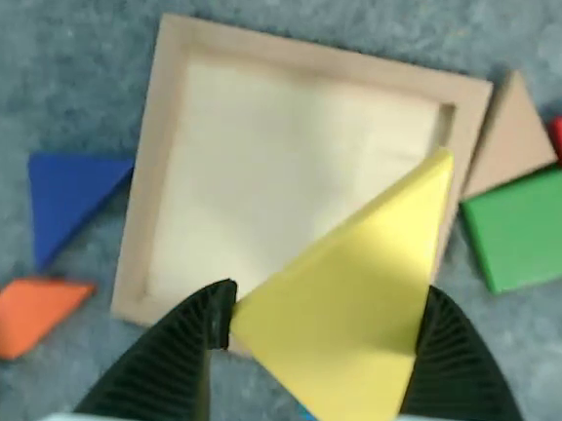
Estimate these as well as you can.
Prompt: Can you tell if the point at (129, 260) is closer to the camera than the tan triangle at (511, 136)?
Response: Nope

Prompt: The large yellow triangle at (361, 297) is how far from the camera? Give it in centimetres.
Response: The depth is 10.6 centimetres.

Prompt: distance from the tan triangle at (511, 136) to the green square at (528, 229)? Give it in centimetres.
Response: 3.3 centimetres

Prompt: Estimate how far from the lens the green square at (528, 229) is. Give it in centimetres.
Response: Approximately 15.1 centimetres.

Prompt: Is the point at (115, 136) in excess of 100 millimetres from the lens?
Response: Yep

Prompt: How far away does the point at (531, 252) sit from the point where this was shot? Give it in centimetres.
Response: About 15.2 centimetres from the camera.

